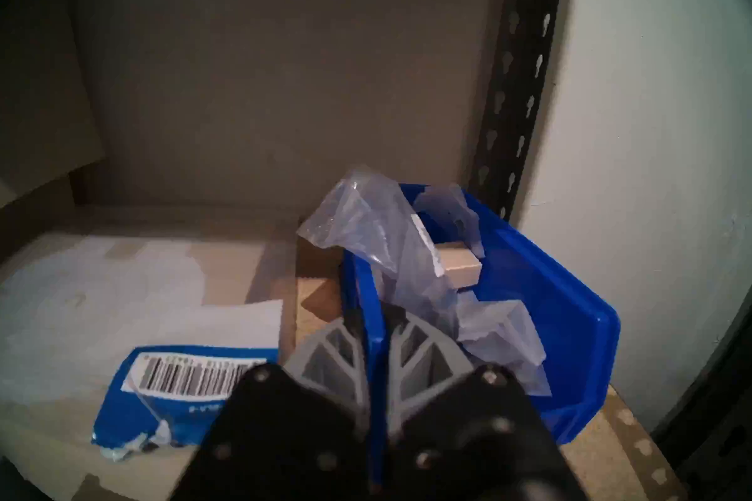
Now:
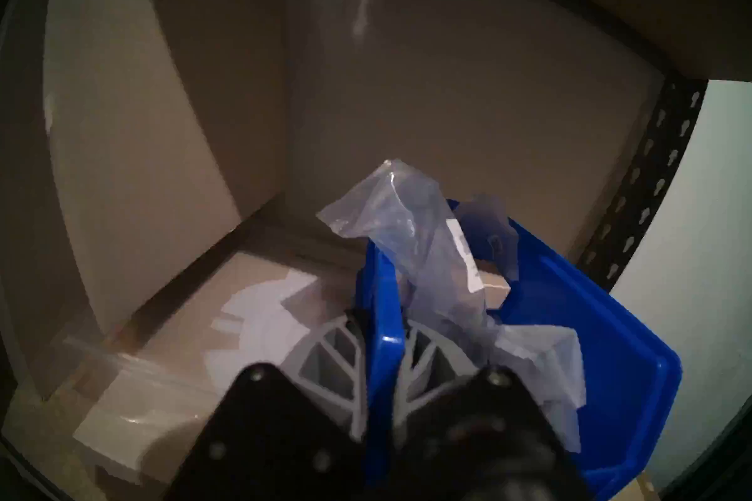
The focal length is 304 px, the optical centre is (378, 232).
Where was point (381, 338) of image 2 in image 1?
on the gripper
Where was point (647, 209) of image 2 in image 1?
[531, 99]
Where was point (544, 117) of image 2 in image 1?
[372, 21]
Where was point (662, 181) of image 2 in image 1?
[540, 57]
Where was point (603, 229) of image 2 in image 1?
[488, 133]
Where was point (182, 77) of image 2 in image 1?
out of view
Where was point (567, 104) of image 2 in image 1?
out of view
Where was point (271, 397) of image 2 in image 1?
on the gripper
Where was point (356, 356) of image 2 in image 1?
on the gripper
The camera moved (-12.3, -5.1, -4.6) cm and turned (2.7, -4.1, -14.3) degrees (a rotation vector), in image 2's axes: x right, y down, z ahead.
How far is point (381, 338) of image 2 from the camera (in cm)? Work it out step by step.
In image 1: it moves with the camera, so can't triangulate
Estimated depth ≈ 9.1 cm
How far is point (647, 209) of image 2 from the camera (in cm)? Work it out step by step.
In image 1: (531, 99)
Lens distortion: too large to triangulate
Estimated depth ≈ 31.4 cm
